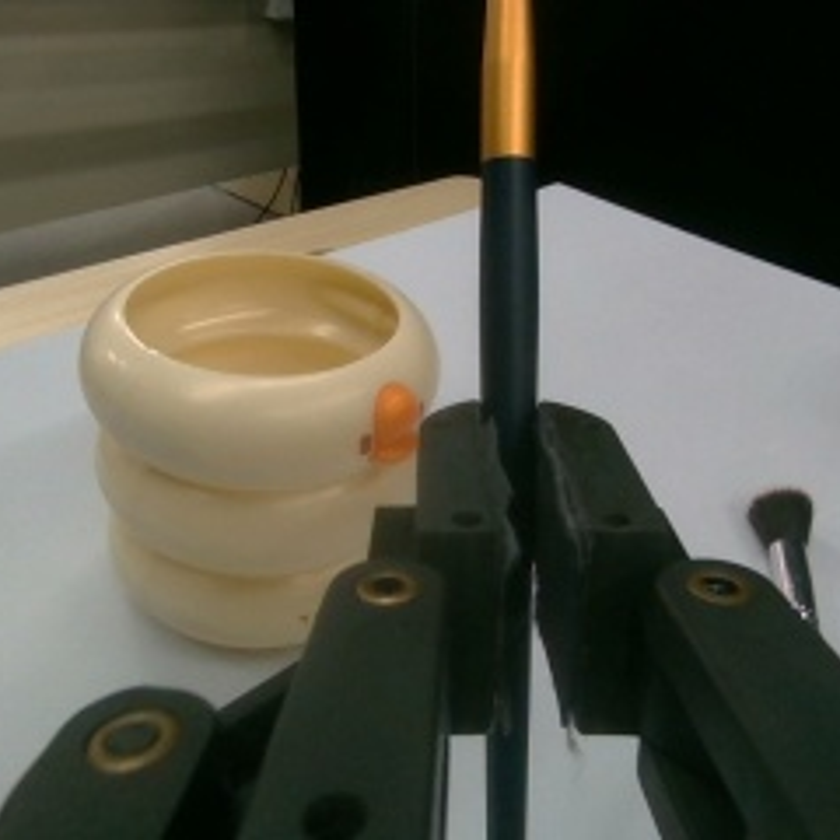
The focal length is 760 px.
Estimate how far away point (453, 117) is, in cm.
144.7
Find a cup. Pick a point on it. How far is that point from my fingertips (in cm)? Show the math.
Where the fingertips would meet: pixel (502, 470), depth ≈ 11.4 cm
Cup: pixel (257, 446), depth ≈ 19.0 cm
Forward = object depth − fingertip depth = 19.0 − 11.4 = 7.6 cm
Right of the fingertips ≈ -5.5 cm
Down from the fingertips ≈ -0.1 cm
Distance = √(forward² + right² + down²) = √(7.6² + (-5.5)² + (-0.1)²) = 9.4 cm
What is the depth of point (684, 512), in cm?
32.2
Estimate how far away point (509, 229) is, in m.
0.09
